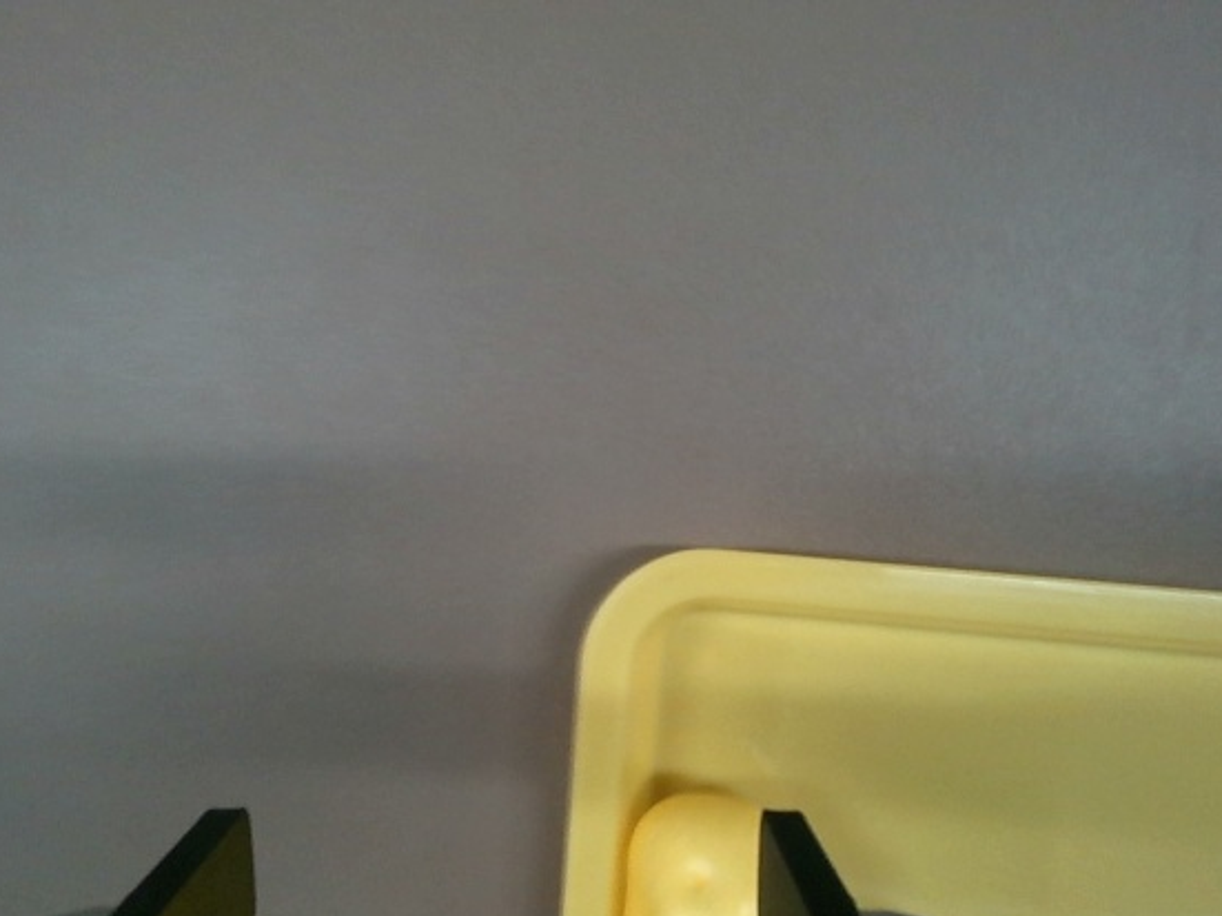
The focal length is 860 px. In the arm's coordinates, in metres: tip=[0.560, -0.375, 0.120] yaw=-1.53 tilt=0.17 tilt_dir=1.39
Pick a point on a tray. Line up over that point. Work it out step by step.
Tray: pixel (1021, 759)
Where the gripper would land: (586, 719)
Offset right in the image ~ 0.136 m
Offset up in the image ~ -0.017 m
Image right, in the arm's axes = (cos(yaw), sin(yaw)) = (cos(-1.53), sin(-1.53)) = (0.041, -0.999)
Image up, in the arm's axes = (-sin(yaw), cos(yaw)) = (0.999, 0.041)
Move = offset right * image right + offset up * image up = 0.136 * (0.041, -0.999) + (-0.017) * (0.999, 0.041) = (-0.011, -0.137) m
New position = tip + move = (0.560, -0.375) + (-0.011, -0.137) = (0.549, -0.512) m
Length of the move = sqrt((-0.011)**2 + (-0.137)**2) = 0.137 m
Already lined up (within 0.02 m)? 0.137 >= 0.02, so no
